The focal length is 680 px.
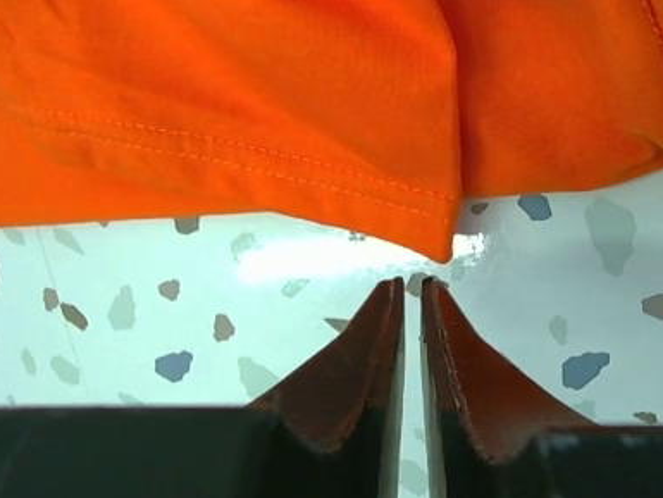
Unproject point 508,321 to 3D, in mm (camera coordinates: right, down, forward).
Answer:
(51, 21, 193)

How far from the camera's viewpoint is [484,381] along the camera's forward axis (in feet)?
0.290

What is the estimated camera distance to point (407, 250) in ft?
0.664

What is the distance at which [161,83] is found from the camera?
0.205m

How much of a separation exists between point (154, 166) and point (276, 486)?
0.587ft

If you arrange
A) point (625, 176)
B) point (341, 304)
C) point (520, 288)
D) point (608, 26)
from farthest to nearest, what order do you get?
point (341, 304) > point (520, 288) > point (625, 176) > point (608, 26)

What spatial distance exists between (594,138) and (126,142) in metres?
0.136

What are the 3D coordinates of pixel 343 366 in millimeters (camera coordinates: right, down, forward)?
(2, 16, 97)

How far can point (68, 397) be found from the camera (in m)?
0.294

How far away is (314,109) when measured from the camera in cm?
18.4

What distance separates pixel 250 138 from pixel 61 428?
6.73 inches

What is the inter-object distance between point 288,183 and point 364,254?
0.032 m

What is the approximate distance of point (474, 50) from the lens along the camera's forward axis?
0.548 ft

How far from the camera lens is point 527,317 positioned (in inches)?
7.49

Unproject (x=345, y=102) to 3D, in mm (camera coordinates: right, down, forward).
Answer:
(4, -38, 174)

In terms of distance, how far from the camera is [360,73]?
168 mm

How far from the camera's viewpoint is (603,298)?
0.178m

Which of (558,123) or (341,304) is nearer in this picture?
(558,123)

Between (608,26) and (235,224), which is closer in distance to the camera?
(608,26)

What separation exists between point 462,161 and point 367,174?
2.7cm

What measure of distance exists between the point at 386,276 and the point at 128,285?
104mm

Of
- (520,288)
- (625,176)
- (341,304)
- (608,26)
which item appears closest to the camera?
(608,26)
